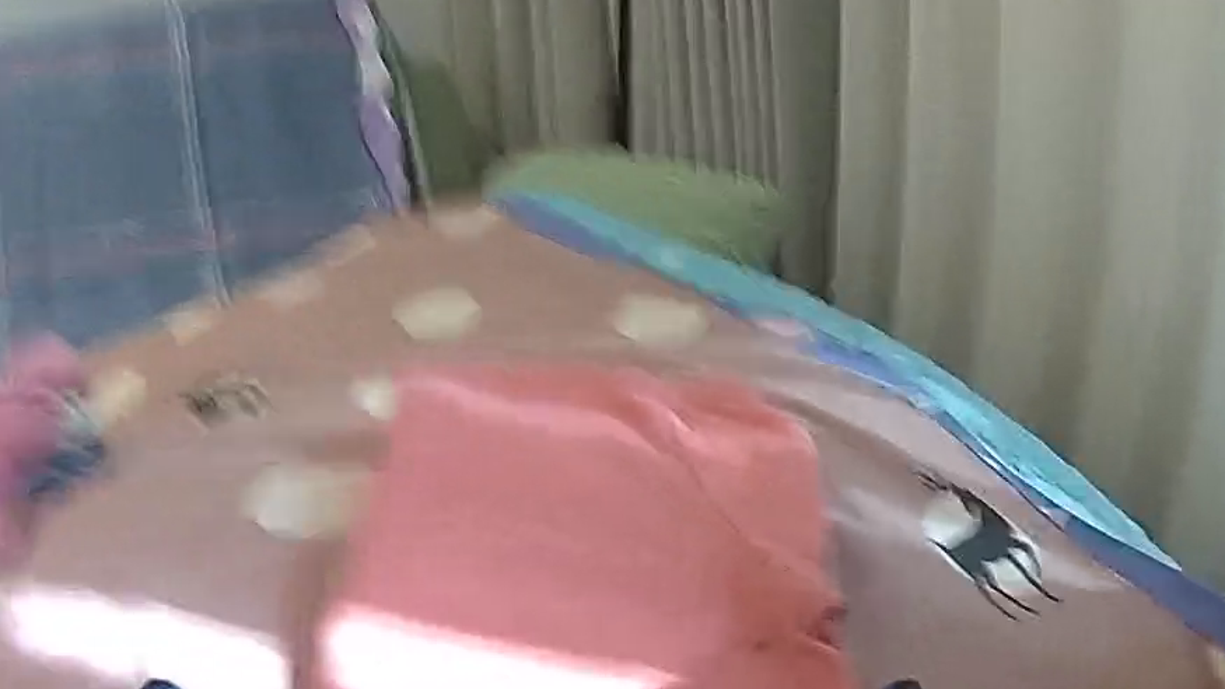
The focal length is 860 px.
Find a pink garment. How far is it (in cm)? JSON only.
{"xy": [584, 604], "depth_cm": 30.9}
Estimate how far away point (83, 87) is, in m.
1.071
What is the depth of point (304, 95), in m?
1.207
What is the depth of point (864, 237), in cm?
94.1
